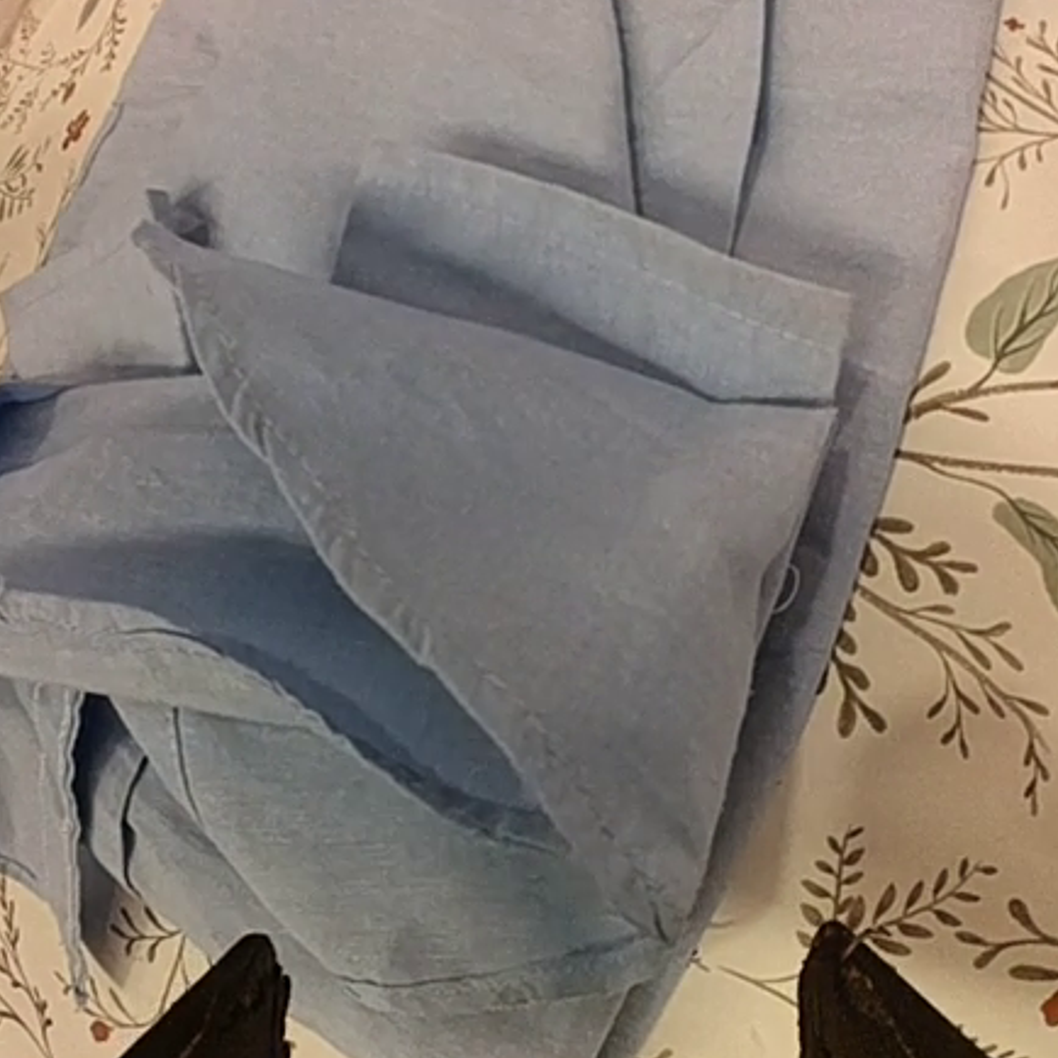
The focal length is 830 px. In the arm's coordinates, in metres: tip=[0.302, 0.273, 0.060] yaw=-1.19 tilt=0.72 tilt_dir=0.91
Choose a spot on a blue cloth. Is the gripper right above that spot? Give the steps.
Blue cloth: pixel (442, 393)
Spot straight below the gripper: (589, 938)
Error right in the picture ≈ -0.014 m
Error up in the picture ≈ 0.076 m
Picture right, in the arm's axes = (cos(yaw), sin(yaw)) = (cos(-1.19), sin(-1.19)) = (0.372, -0.928)
Picture up, in the arm's axes = (-sin(yaw), cos(yaw)) = (0.928, 0.372)
Move = error right × picture right + error up × picture up = -0.014 × (0.372, -0.928) + 0.076 × (0.928, 0.372) = (0.065, 0.041) m
Target = tip + move = (0.302, 0.273) + (0.065, 0.041) = (0.367, 0.314) m
Distance to move = √(0.065² + 0.041²) = 0.077 m
Lined up (within 0.02 m)? 0.077 ≥ 0.02, so no
